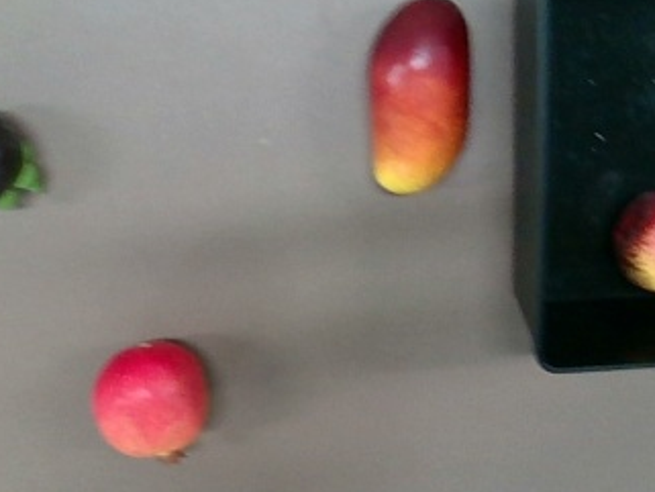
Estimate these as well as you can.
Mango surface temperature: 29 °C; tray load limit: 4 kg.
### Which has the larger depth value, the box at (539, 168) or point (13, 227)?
point (13, 227)

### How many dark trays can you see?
I can see one dark tray.

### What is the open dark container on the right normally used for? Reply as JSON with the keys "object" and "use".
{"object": "dark tray", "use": "holding or carrying items"}

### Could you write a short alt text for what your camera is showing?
Several fruit-like items lie spread out on a plain grey surface, with one more inside a dark tray at the edge of the view.

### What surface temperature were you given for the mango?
29 °C

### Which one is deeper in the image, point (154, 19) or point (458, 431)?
point (458, 431)

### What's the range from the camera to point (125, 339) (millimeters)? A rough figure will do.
around 571 mm

